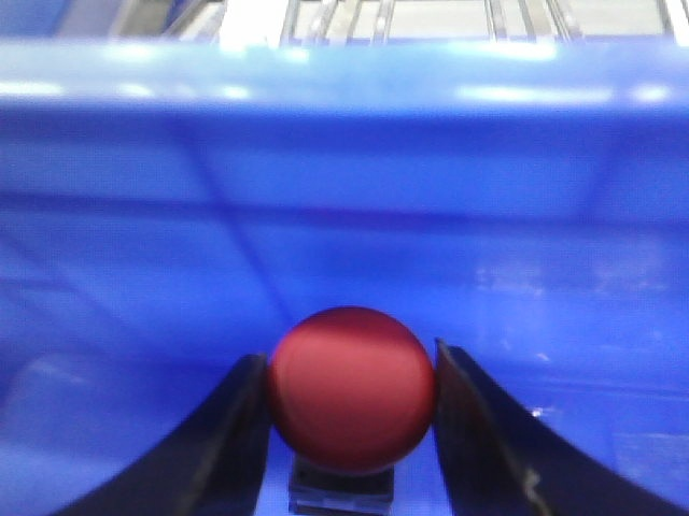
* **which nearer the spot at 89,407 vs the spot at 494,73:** The spot at 494,73
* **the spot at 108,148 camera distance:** 92mm
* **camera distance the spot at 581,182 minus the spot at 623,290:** -32mm
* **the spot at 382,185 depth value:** 93mm
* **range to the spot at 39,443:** 207mm
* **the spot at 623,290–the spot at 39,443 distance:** 213mm
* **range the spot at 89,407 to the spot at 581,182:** 204mm
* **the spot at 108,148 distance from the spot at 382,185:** 48mm
